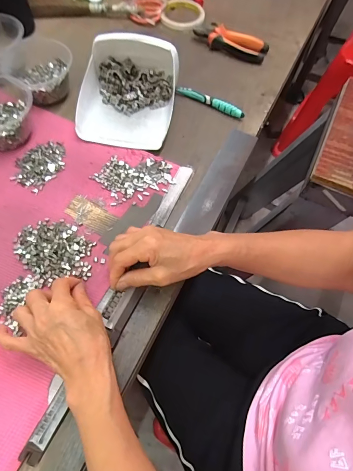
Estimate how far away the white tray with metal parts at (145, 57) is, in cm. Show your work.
Opposite edges: (136, 33), (118, 147)
Real size across the view: about 18.8 cm
Size in pixels = sqrt((136 - 118)^2 + (147 - 33)^2) = 115 px
Focal length: about 310 px
Distance = focal length * real size / size in pixels = 310 * 18.8 / 115 = 50.7 cm
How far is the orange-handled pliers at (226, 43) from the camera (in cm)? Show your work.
Opposite edges: (193, 29), (265, 55)
Real size across the view: about 15.4 cm
Size in pixels = sqrt((265 - 193)^2 + (55 - 29)^2) = 77 px
Distance = focal length * real size / size in pixels = 310 * 15.4 / 77 = 62.0 cm
